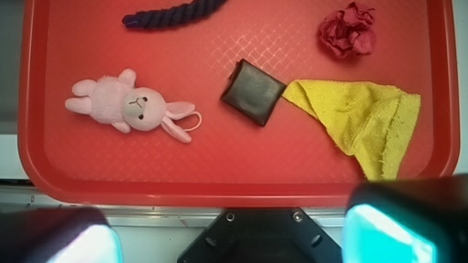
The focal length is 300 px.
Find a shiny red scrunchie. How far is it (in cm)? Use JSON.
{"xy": [348, 32], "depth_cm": 24.6}
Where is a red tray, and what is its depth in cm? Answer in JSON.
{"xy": [232, 158], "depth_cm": 25.6}
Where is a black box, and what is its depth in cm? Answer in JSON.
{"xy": [254, 91], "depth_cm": 23.9}
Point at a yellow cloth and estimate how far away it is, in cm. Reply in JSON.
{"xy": [363, 116], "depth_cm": 25.6}
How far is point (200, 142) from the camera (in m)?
0.257
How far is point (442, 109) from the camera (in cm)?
25.7
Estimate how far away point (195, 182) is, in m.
0.255
